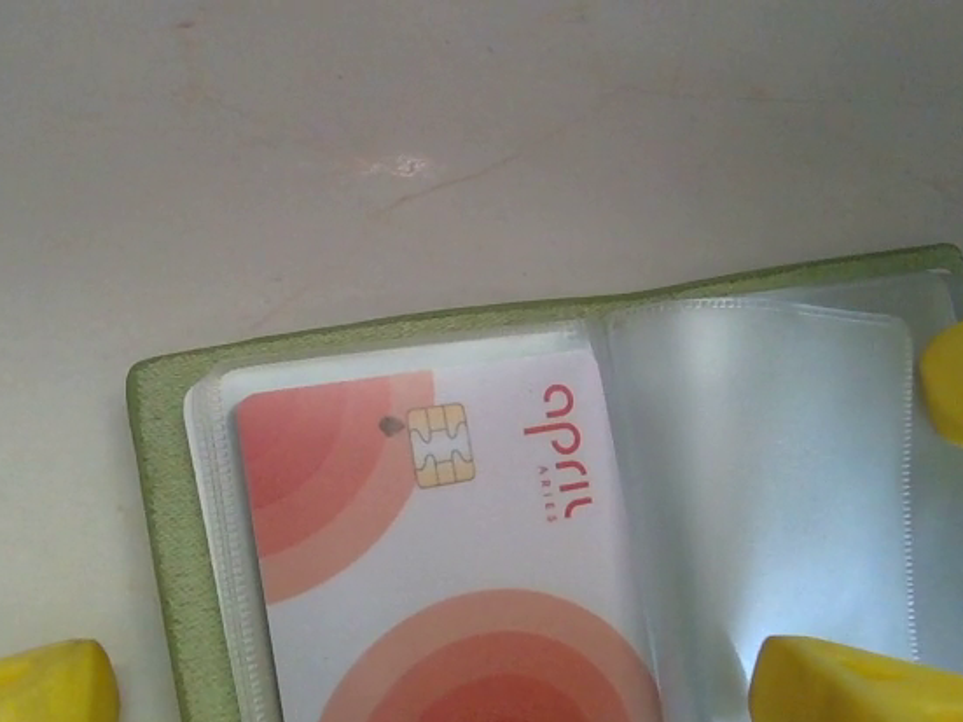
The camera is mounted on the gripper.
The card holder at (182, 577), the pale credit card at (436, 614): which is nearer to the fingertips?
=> The pale credit card
